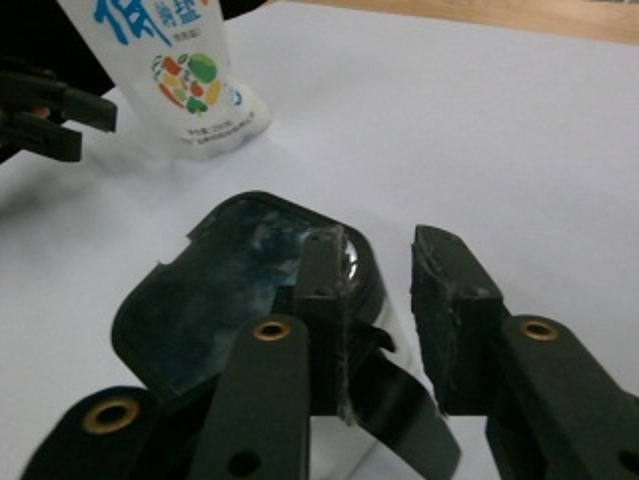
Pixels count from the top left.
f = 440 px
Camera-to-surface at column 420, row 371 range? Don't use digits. nineteen centimetres
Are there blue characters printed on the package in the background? Yes, there are large blue characters near its top.
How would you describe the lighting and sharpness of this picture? Dim and slightly soft
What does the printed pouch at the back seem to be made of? Flexible plastic
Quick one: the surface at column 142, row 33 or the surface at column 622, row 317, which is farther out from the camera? the surface at column 142, row 33
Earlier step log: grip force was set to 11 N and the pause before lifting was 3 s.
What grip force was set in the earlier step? The grip force was set to 11 N.
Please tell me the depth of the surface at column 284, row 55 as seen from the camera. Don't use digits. forty-two centimetres
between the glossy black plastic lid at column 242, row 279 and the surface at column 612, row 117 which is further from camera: the surface at column 612, row 117
